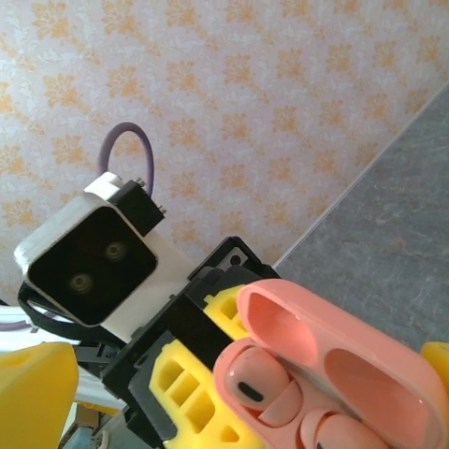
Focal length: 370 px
Operator: If the centre marker had to be moved to sit on the coral-pink case at (377, 381), should the marker go right or left?
Robot: Right
Operator: A hand reaching in from which edge of the photo is more likely to knock the coral-pink case at (377, 381), right or left?
Robot: Right
